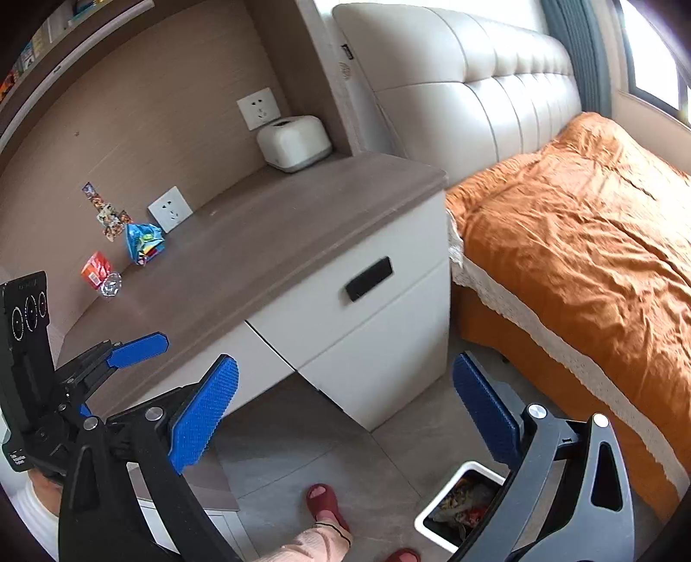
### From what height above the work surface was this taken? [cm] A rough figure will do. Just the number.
17

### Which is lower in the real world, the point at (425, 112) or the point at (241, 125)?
point at (425, 112)

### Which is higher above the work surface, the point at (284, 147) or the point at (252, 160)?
point at (284, 147)

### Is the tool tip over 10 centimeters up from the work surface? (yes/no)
No

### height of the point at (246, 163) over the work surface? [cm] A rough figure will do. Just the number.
3

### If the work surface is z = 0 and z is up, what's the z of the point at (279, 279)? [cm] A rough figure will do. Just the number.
0

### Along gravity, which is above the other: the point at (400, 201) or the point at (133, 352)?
point at (133, 352)

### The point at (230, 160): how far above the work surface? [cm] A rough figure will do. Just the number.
6

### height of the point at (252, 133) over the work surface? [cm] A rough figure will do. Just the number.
9

